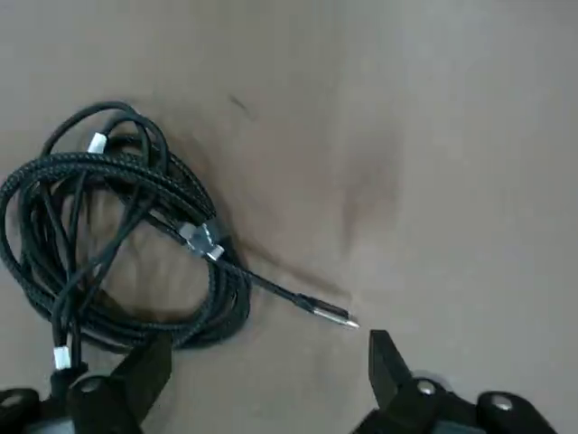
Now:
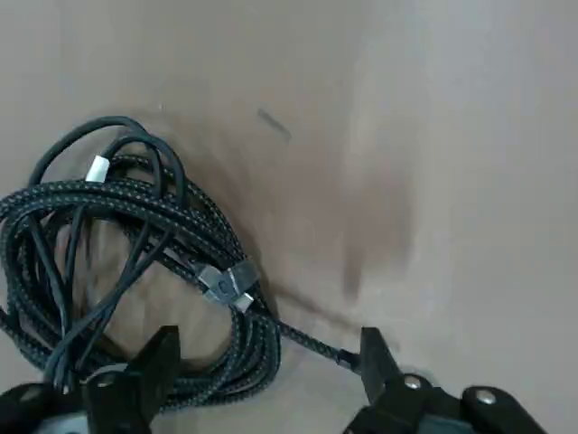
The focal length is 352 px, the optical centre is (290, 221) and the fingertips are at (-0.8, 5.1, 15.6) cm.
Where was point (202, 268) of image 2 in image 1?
[182, 225]
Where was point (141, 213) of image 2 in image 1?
[131, 178]
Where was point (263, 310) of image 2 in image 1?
[233, 260]
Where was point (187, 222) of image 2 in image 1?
[169, 186]
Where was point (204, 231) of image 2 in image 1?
[183, 192]
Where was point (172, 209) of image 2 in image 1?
[157, 174]
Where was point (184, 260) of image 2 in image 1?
[167, 220]
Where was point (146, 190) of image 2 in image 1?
[136, 161]
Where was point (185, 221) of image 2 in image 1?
[167, 185]
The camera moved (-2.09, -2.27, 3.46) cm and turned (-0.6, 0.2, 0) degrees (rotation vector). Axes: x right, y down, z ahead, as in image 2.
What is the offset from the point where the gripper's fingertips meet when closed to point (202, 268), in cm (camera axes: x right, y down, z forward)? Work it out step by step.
Match in image 1: (182, 225)
Lens distortion: small
With the camera's turn undone = (182, 225) rotated by (0.6, -0.2, 0) degrees = (181, 221)
Parallax in y = 221 - 268 = -47 px
Pixels from centre = 221 - 221 = 0 px
Depth = (focal length * move down - pixels from centre * move ahead) / parallax = (352 * (-2.27) - 0 * 3.46) / (-47) = (-799.04 - 0) / (-47) = -799.04 / (-47) = 17.0 cm
Right of the camera = (x - centre x) * depth / focal length = (202 - 290) * 17.0 / 352 = -4.2 cm
Down from the camera = (y - centre y) * depth / focal length = (268 - 221) * 17.0 / 352 = 2.3 cm
Offset = (right, down, depth) - fingertips = (-4.2, 2.3, 17.0) - (-0.8, 5.1, 15.6) = (-3.4, -2.8, 1.4) cm
Between the fingers? no
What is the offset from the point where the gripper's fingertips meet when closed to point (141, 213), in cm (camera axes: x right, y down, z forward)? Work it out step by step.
Match in image 1: (131, 178)
Lens distortion: small
With the camera's turn undone = (131, 178) rotated by (0.6, -0.2, 0) degrees = (129, 174)
Parallax in y = 174 - 213 = -39 px
Pixels from centre = 174 - 221 = -47 px
Depth = (focal length * move down - pixels from centre * move ahead) / parallax = (352 * (-2.27) - (-47) * 3.46) / (-39) = (-799.04 - (-162.62)) / (-39) = -636.42 / (-39) = 16.3 cm
Right of the camera = (x - centre x) * depth / focal length = (141 - 290) * 16.3 / 352 = -6.9 cm
Down from the camera = (y - centre y) * depth / focal length = (213 - 221) * 16.3 / 352 = -0.4 cm
Offset = (right, down, depth) - fingertips = (-6.9, -0.4, 16.3) - (-0.8, 5.1, 15.6) = (-6.1, -5.5, 0.7) cm
Between the fingers? no
